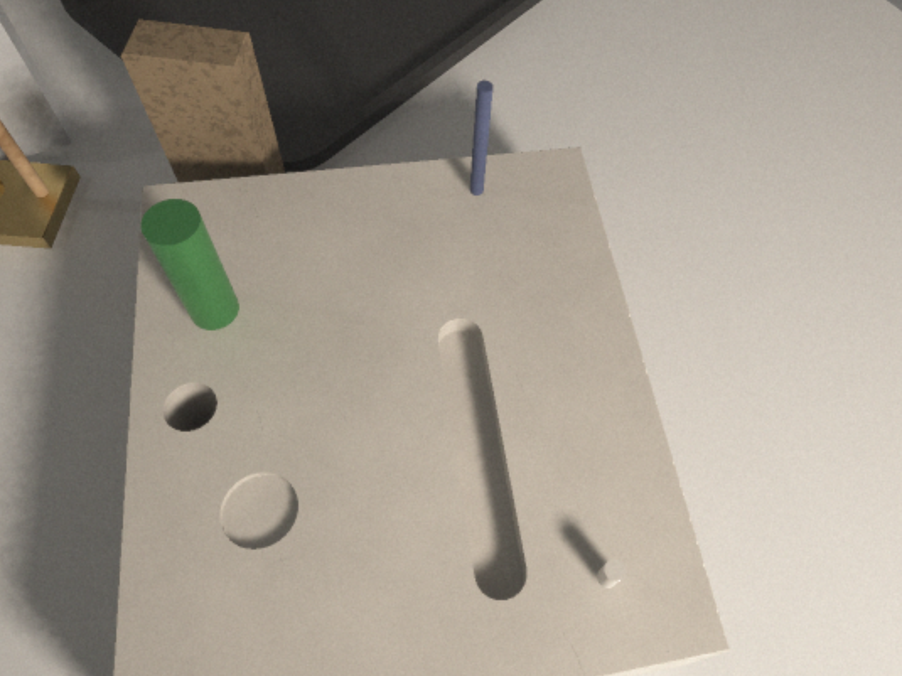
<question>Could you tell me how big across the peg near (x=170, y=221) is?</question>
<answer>1.9 centimeters</answer>
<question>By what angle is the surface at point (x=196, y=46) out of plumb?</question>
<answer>90°</answer>
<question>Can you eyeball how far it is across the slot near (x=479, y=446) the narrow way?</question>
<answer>1.8 centimeters</answer>
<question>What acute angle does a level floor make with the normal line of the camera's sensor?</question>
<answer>64°</answer>
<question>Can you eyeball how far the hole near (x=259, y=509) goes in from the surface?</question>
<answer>0.4 centimeters</answer>
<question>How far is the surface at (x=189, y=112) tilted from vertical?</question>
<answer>0°</answer>
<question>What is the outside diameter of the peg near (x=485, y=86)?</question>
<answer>0.6 centimeters</answer>
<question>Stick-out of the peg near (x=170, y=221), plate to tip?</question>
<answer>6.0 centimeters</answer>
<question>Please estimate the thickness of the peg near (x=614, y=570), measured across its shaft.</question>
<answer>0.7 centimeters</answer>
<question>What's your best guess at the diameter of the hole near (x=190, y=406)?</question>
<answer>1.9 centimeters</answer>
